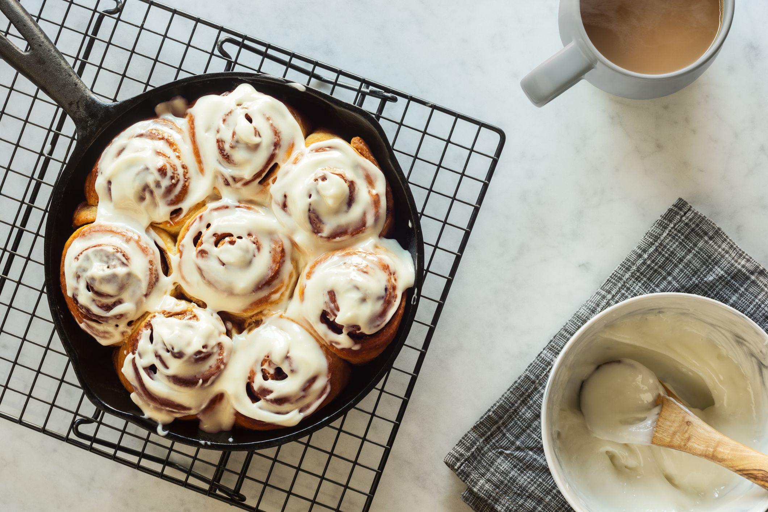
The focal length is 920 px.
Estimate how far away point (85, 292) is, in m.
0.584
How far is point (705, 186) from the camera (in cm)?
69.8
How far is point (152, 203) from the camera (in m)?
0.593
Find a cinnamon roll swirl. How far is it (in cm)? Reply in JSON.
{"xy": [175, 362], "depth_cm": 57.5}
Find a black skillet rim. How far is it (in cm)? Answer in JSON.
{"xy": [314, 418], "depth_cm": 60.6}
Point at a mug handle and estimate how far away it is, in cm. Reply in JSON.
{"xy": [556, 74], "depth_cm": 61.5}
